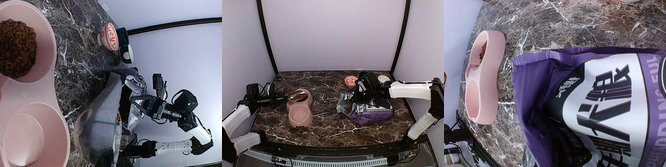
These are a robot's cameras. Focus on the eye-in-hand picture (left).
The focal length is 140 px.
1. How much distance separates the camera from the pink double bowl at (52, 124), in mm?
226
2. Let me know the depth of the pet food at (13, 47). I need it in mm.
173
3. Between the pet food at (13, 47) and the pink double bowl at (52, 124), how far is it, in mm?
142
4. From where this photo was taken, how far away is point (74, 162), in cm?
30.2
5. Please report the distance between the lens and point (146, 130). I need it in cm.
93.5
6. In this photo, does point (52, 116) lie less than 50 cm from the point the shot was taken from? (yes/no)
yes
